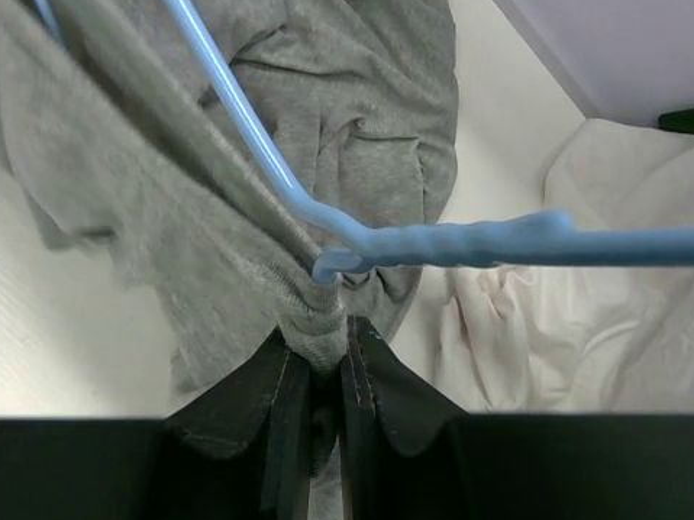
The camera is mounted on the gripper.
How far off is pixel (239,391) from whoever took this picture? 9.0 centimeters
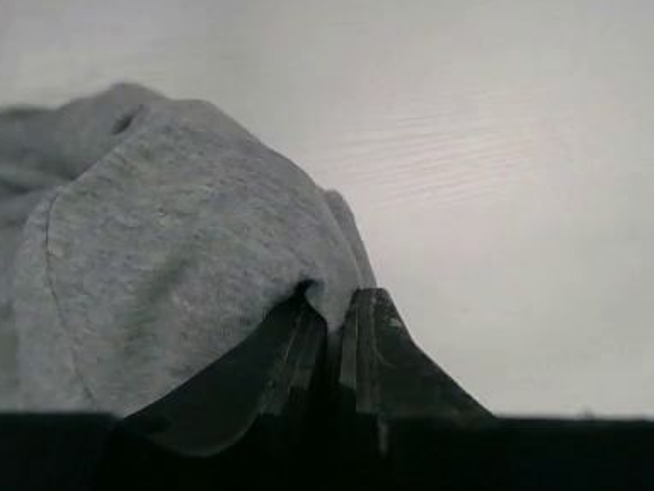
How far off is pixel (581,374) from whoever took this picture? 43.0 centimeters
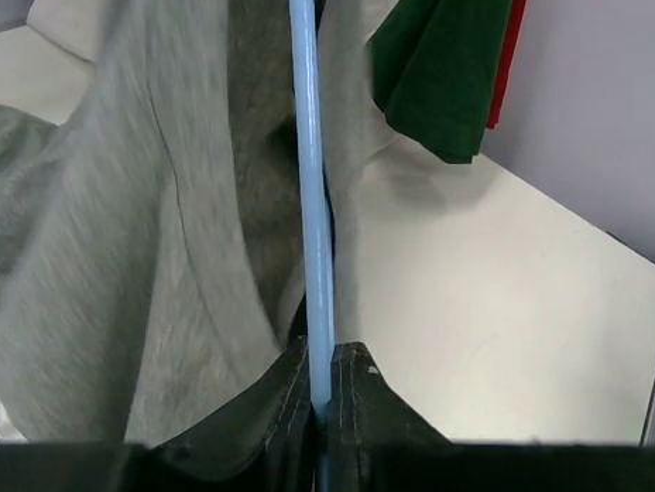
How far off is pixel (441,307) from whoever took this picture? 47.2 centimeters
